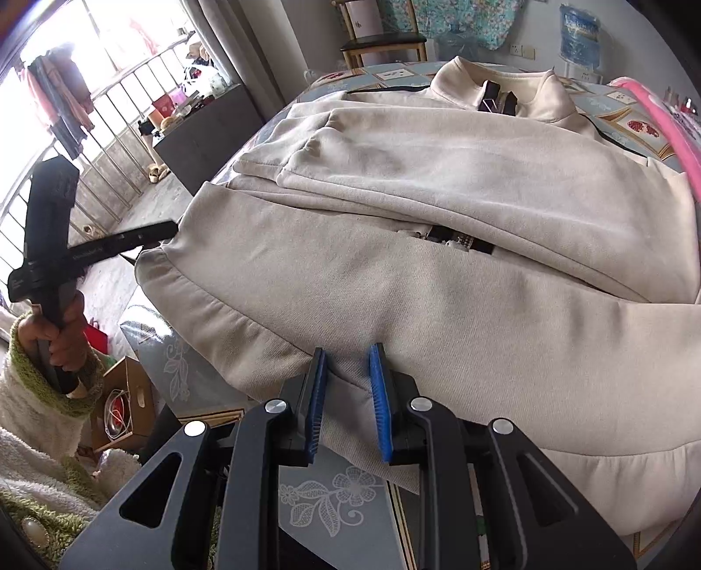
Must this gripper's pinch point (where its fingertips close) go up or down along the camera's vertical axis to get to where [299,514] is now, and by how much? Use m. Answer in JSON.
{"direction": "down", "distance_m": 0.081}

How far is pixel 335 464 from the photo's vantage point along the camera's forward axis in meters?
0.11

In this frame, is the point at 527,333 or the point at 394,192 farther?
the point at 394,192

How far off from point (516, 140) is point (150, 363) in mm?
375

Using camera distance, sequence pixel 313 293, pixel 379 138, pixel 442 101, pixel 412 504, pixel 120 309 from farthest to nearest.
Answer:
pixel 120 309 > pixel 442 101 > pixel 379 138 > pixel 313 293 > pixel 412 504

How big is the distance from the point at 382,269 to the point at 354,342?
0.04 meters

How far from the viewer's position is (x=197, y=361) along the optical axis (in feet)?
0.55

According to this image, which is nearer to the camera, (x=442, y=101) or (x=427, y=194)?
(x=427, y=194)

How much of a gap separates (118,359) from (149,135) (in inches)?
54.20

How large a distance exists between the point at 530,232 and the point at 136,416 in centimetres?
105.9

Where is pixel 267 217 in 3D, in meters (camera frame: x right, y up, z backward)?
(-0.060, 0.055, -0.192)

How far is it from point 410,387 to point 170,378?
7.19 inches

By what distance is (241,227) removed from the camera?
19.4cm

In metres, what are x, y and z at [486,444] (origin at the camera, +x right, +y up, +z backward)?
(0.041, -0.045, -0.062)

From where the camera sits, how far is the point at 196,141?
3.521ft

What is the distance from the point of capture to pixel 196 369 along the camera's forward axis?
164 millimetres

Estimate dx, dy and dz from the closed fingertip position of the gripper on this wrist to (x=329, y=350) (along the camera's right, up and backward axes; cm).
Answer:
(-1.0, 0.7, -0.2)

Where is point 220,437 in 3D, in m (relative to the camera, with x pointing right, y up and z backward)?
(-0.039, -0.046, -0.069)

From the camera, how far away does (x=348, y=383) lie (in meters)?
0.12

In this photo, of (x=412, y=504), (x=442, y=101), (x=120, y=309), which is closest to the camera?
(x=412, y=504)

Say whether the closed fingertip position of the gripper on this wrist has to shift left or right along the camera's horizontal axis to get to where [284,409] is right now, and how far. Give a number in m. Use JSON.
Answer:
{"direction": "left", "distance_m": 0.020}

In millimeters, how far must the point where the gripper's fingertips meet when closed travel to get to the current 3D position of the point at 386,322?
28

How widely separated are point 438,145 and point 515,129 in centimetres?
7.9

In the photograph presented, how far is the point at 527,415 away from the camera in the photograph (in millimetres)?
90

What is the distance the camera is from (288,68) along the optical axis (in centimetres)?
121.5

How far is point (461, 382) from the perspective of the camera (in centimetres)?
10.8

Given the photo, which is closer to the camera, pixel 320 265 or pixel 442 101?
pixel 320 265
